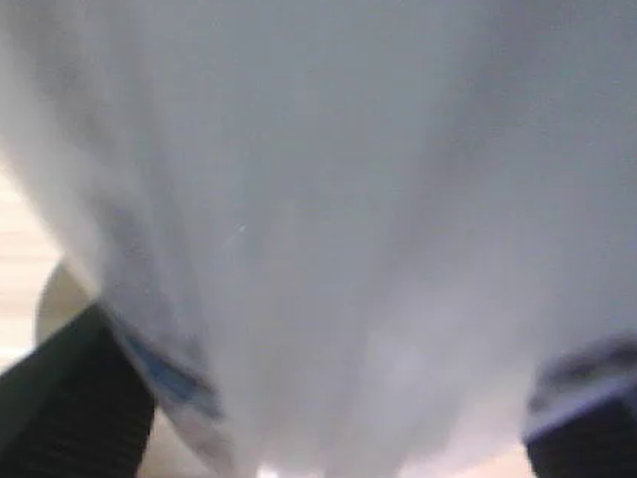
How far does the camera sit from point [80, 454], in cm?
9.2cm
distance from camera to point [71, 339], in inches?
3.9in
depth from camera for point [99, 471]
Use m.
0.098m
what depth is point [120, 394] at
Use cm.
10.4cm
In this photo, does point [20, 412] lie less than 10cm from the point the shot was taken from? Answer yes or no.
yes
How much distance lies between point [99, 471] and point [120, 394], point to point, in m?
0.010m
